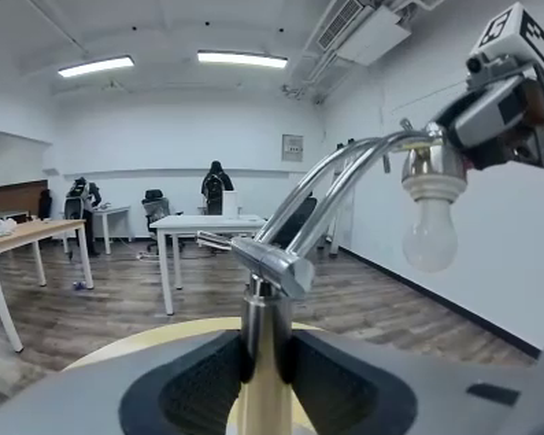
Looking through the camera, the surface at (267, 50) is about 2.88 meters away.
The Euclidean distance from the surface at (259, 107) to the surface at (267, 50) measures 1.24 meters.
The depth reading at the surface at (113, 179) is 3.57 meters.
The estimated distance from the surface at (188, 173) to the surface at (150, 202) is 0.95 meters.
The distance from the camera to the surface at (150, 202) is 3.44 meters.
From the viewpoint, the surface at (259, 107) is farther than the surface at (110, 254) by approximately 1.12 meters.
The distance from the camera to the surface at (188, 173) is 3.92 meters.
